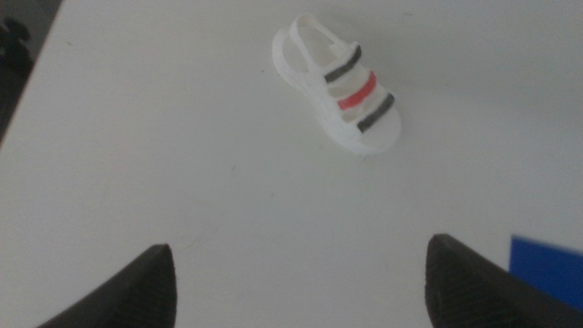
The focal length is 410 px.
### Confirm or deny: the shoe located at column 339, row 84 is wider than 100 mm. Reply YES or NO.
NO.

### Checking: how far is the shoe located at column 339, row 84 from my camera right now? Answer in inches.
12.2

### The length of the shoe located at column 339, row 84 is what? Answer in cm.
12.6

